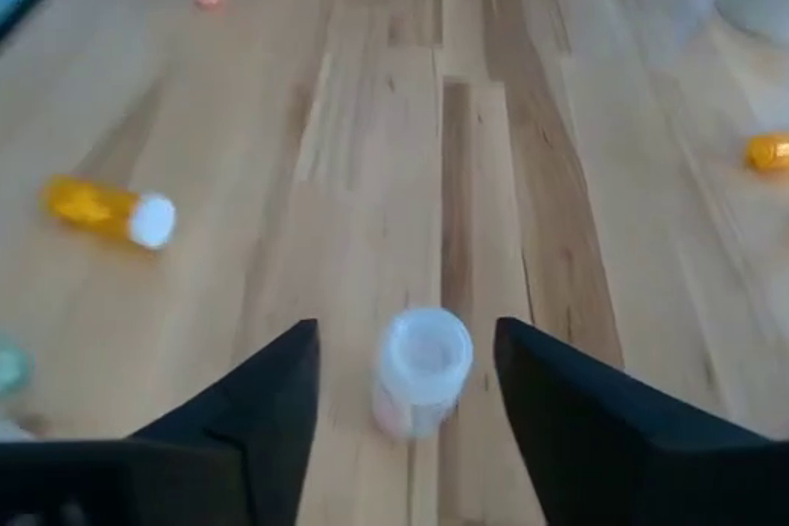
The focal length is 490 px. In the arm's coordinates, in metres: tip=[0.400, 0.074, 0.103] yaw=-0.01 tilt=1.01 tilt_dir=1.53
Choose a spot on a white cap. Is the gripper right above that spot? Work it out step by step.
White cap: pixel (421, 370)
Spot straight below the gripper: (384, 469)
Gap right in the image ≈ 0.009 m
Gap up in the image ≈ 0.016 m
Image right, in the arm's axes = (cos(yaw), sin(yaw)) = (cos(-0.01), sin(-0.01)) = (1.000, -0.010)
Image up, in the arm's axes = (-sin(yaw), cos(yaw)) = (0.010, 1.000)
Move = gap right × image right + gap up × image up = 0.009 × (1.000, -0.010) + 0.016 × (0.010, 1.000) = (0.009, 0.016) m
Target = tip + move = (0.400, 0.074) + (0.009, 0.016) = (0.409, 0.090) m
Distance to move = √(0.009² + 0.016²) = 0.018 m
Lined up (within 0.02 m)? 0.018 < 0.02, so yes
